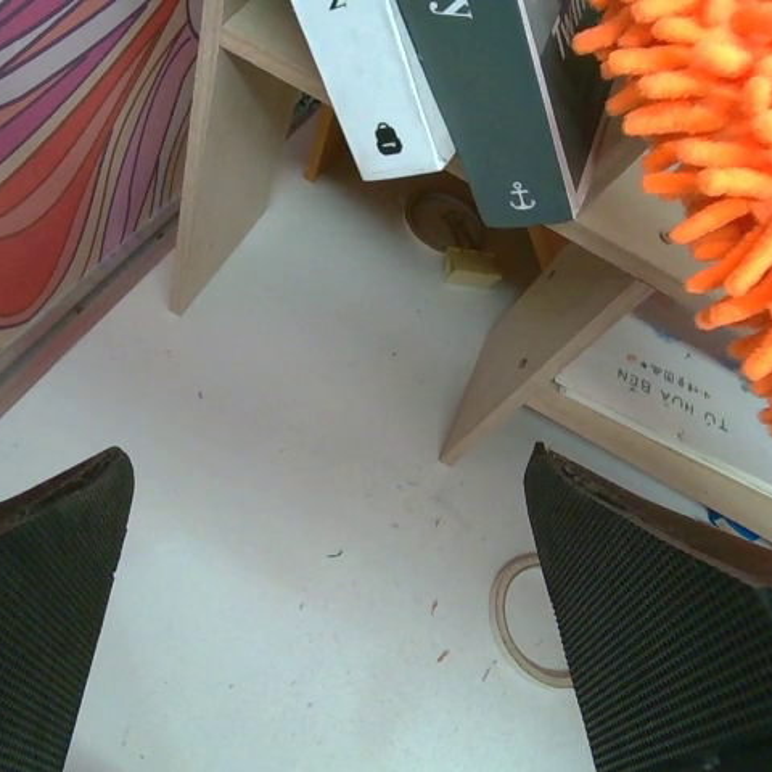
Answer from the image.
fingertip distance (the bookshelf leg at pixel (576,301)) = 28.8 cm.
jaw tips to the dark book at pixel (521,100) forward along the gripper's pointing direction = 14.6 cm.
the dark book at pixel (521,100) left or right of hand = Right.
